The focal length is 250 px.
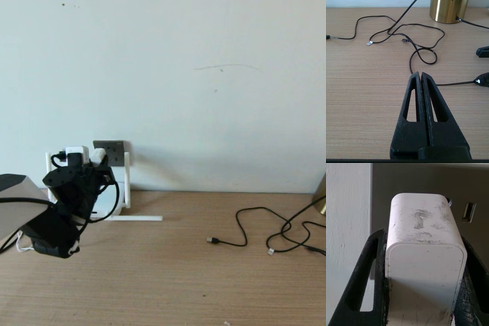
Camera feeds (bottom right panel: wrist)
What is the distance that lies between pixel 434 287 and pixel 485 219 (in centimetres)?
8.1

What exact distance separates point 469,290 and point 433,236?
24 millimetres

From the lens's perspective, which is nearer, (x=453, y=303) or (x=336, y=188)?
(x=453, y=303)

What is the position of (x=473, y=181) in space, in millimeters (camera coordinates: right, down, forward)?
(38, -37, 148)

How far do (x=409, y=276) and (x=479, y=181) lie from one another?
8.2 cm

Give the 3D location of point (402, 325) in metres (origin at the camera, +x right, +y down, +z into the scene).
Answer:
(-0.002, 0.037, 0.113)

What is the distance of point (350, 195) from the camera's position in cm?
15.9

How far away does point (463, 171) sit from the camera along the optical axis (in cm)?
14.5

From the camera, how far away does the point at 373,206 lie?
15.5 centimetres

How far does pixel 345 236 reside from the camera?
17.7 cm

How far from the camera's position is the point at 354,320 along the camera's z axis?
0.075 m

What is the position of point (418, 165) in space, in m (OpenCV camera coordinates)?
(0.006, -0.045, 0.142)

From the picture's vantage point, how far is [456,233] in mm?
100

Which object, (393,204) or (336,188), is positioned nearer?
(393,204)

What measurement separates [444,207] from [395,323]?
5.8cm

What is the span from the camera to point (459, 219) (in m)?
0.162

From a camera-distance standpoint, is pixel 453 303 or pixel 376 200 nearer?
pixel 453 303

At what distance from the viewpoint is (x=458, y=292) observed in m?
0.103

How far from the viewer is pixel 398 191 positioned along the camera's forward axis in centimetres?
15.0

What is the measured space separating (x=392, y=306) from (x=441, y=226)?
40 millimetres

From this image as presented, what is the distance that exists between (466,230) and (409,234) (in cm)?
8.2
